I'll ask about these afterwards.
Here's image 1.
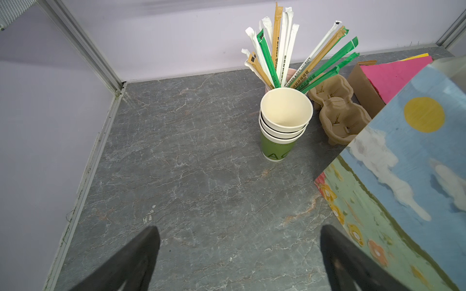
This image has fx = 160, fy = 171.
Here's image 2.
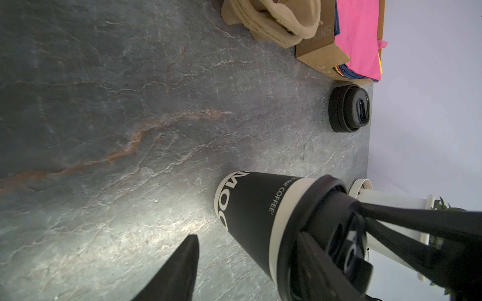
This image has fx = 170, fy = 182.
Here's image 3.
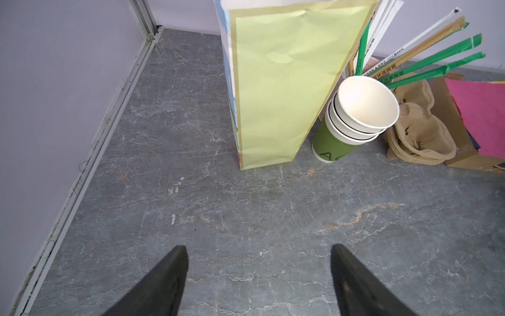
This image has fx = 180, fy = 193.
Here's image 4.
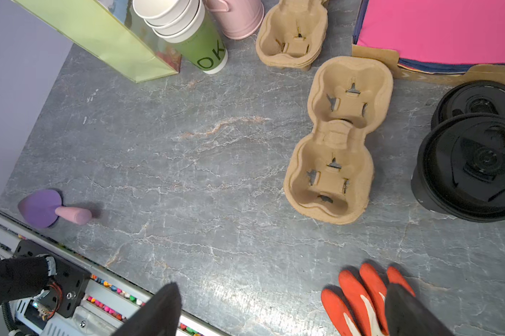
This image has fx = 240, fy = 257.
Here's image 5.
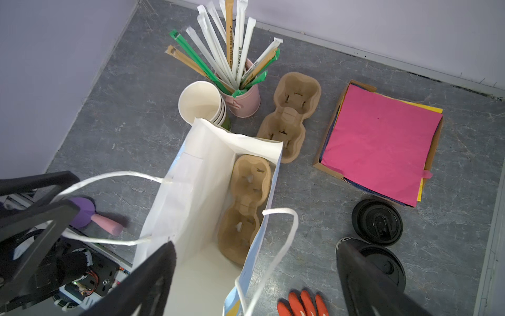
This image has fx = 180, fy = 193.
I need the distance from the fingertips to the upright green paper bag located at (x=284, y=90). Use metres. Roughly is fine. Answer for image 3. 0.15
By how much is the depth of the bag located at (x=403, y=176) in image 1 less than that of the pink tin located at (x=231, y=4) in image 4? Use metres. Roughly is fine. 0.22
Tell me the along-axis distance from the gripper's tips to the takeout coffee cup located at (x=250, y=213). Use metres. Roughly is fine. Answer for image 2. 0.04
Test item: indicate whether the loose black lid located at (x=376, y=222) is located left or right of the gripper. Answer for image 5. right
